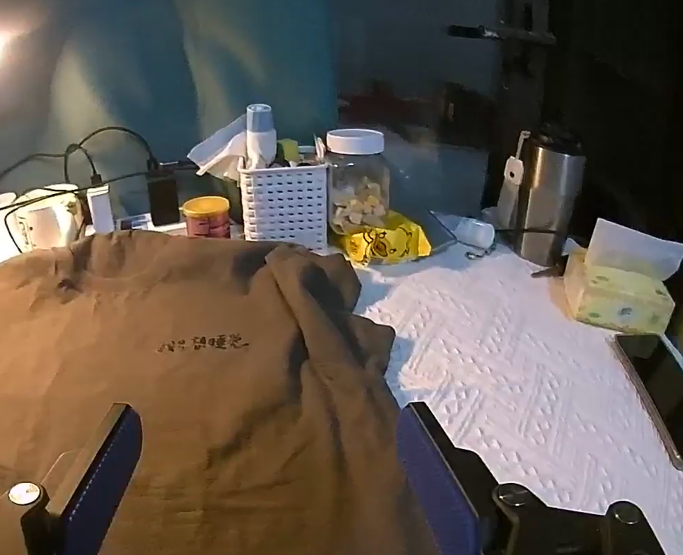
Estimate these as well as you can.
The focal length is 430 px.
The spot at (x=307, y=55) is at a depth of 17.4 in.
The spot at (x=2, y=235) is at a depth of 19.0 in.
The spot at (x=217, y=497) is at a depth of 9.3 in.
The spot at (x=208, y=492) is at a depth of 9.4 in.
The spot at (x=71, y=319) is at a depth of 14.7 in.
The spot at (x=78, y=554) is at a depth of 2.2 in.
